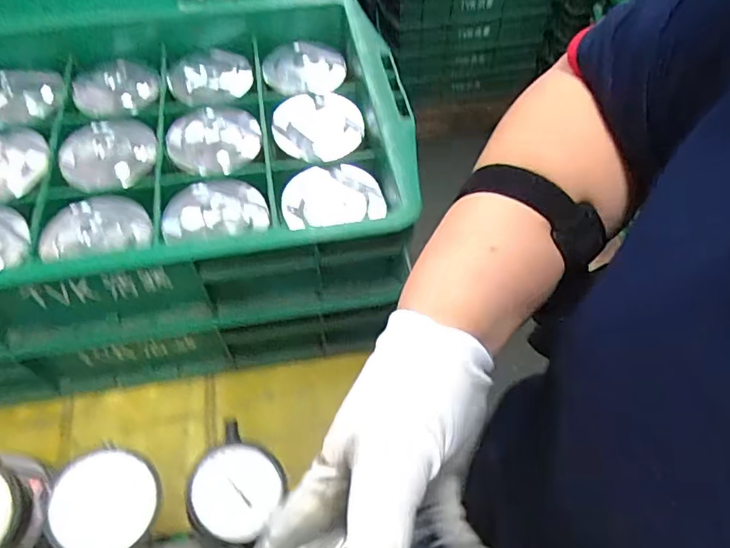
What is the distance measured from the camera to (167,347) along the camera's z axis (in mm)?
490

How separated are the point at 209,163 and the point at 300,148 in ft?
0.280

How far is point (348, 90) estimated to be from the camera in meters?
0.527

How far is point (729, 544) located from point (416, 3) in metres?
1.695

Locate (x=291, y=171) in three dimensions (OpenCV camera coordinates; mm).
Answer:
(-65, -90, 468)

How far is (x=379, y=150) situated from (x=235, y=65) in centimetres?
21.8

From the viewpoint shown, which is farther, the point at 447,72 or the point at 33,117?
the point at 447,72

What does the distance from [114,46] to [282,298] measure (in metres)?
0.359

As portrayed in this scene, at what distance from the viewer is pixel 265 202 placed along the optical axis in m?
0.449

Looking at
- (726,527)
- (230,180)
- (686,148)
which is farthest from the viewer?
(230,180)

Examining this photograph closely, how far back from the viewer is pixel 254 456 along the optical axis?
1.028ft

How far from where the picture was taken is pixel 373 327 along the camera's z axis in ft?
1.643

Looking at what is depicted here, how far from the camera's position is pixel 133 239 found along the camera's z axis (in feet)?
1.421

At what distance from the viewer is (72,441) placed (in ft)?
1.601

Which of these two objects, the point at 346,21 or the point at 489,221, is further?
the point at 346,21

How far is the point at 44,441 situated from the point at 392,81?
18.26 inches

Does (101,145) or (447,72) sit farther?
(447,72)

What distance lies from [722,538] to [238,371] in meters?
0.415

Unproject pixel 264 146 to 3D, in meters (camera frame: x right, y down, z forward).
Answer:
(-0.090, -0.114, 0.477)

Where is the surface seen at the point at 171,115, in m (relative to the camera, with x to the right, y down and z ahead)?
(-0.192, -0.158, 0.531)

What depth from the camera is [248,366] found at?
20.77 inches

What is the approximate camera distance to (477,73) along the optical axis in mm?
1800

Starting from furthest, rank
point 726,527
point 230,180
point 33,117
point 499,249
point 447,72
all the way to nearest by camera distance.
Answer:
1. point 447,72
2. point 33,117
3. point 230,180
4. point 499,249
5. point 726,527
